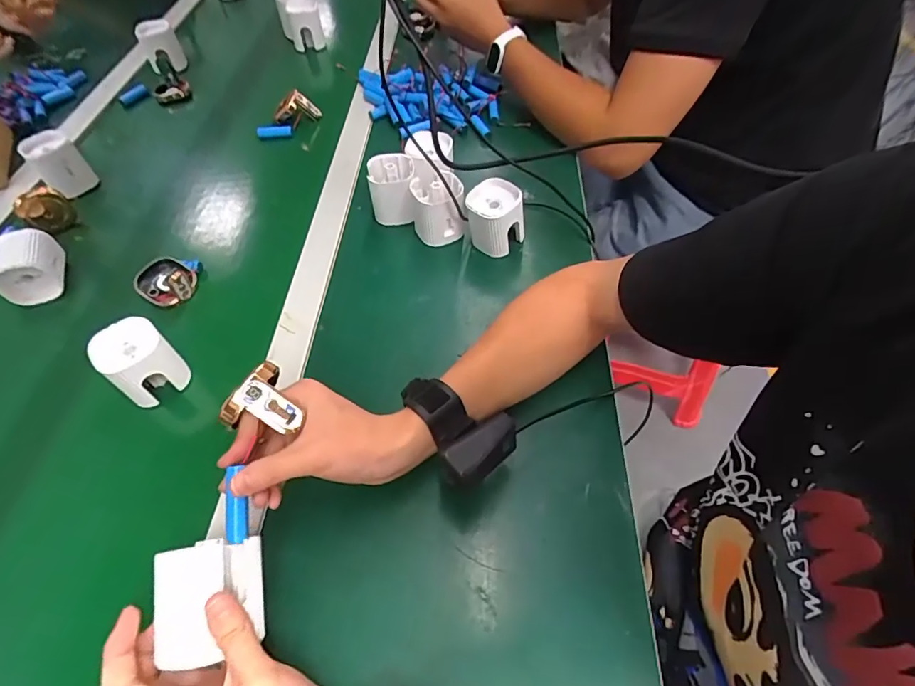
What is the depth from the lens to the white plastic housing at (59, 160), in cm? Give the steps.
Edges: (31, 135), (88, 192)
Physical size across the view: about 10.7 cm
Size in pixels = sqrt((88 - 31)^2 + (192 - 135)^2) = 81 px
Focal length: about 490 px
Depth = focal length * physical size / size in pixels = 490 * 10.7 / 81 = 64.7 cm
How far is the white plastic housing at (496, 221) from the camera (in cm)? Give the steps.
Edges: (494, 177), (494, 258)
Physical size across the view: about 9.1 cm
Size in pixels = 258 - 177 = 81 px
Depth = focal length * physical size / size in pixels = 490 * 9.1 / 81 = 55.0 cm
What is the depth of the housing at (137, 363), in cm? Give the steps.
Edges: (96, 332), (159, 404)
Physical size across the view: about 8.8 cm
Size in pixels = sqrt((159 - 96)^2 + (404 - 332)^2) = 96 px
Depth = focal length * physical size / size in pixels = 490 * 8.8 / 96 = 44.9 cm
